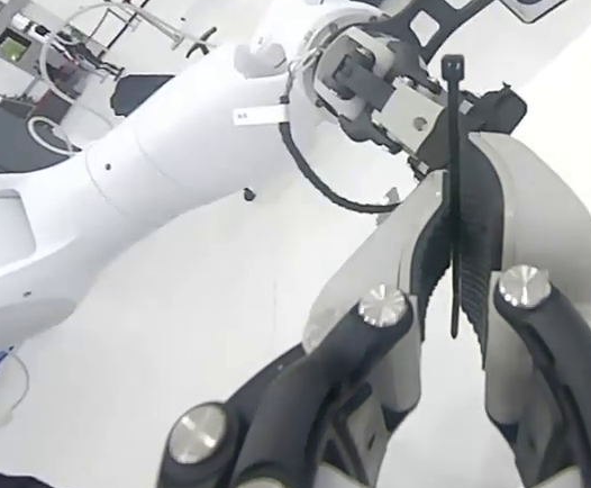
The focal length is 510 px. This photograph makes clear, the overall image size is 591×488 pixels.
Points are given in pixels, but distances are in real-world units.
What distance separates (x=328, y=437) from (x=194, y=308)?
8.843 feet

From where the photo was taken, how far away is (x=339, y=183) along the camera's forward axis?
2169mm

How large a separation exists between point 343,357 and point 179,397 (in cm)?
243.4

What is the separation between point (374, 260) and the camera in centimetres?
9.9

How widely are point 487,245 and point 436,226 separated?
0.011 m

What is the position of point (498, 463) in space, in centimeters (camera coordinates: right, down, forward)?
(16.2, 17.5, 39.7)

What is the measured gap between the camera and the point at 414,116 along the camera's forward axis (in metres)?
0.196

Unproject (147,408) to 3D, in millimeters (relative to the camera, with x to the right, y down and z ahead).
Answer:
(-568, 678, 2595)

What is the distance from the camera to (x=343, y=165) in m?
2.219

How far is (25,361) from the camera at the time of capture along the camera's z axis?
181.10 inches

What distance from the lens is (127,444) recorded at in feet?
8.435

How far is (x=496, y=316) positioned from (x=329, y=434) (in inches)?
1.23

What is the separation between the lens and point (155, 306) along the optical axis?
3.131 metres

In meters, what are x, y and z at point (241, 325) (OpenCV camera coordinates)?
(-0.182, 0.314, 2.282)

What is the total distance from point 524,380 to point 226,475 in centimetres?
4.6

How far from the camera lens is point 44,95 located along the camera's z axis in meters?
6.123

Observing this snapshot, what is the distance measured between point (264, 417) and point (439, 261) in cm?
5.0

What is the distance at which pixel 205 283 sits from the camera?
277.6cm
